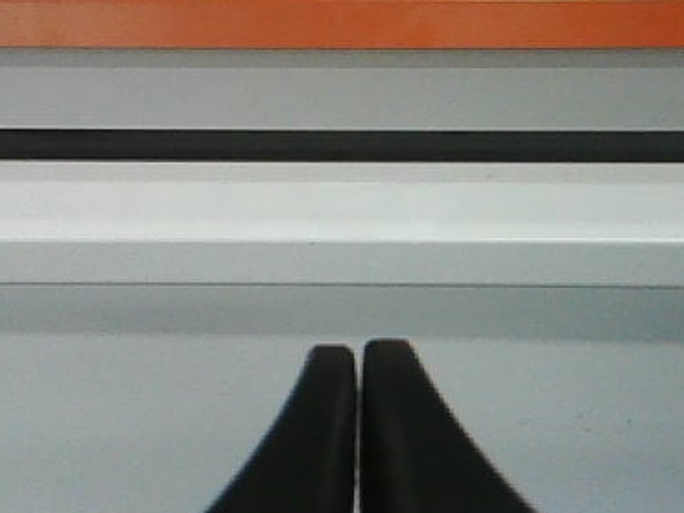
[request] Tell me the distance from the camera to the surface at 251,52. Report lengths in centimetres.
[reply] roughly 37.3 centimetres
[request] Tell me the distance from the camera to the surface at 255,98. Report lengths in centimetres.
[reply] roughly 38.9 centimetres
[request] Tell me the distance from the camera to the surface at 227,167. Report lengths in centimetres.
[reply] roughly 39.3 centimetres
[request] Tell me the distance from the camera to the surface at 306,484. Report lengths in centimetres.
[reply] roughly 8.5 centimetres
